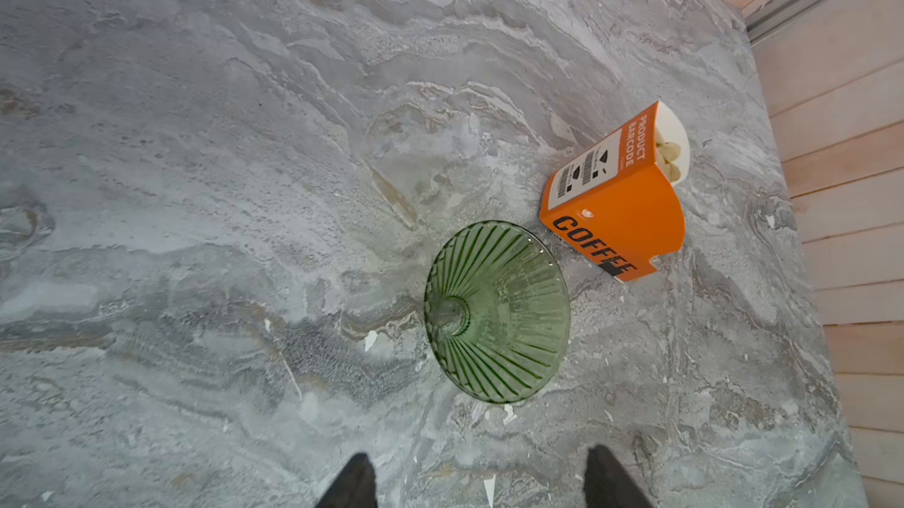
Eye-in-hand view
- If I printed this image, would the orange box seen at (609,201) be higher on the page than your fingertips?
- Yes.
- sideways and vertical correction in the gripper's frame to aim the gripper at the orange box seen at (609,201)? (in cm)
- Shift 10.0 centimeters to the right and 3.2 centimeters down.
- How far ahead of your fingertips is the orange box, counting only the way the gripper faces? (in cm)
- 22.6 centimeters or so.
